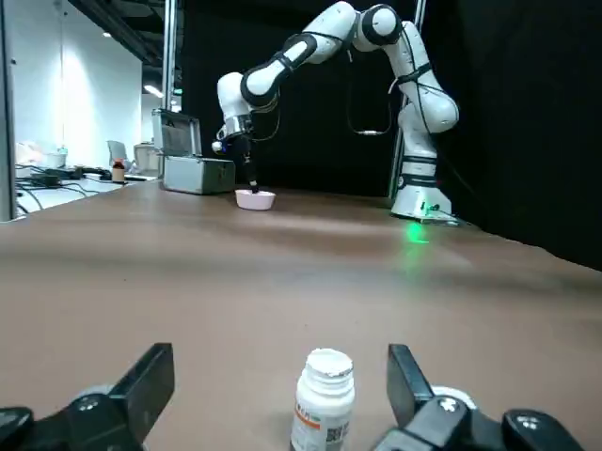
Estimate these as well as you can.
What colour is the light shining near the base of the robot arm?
Green.
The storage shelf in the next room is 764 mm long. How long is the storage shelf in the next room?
764 mm.
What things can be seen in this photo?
A robot arm, a metallic case, a small bowl, a bottle and two gripper fingers are in view around a brown table.
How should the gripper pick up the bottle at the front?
Gently, by its sides, keeping it upright.
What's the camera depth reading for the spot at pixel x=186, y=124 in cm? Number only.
145
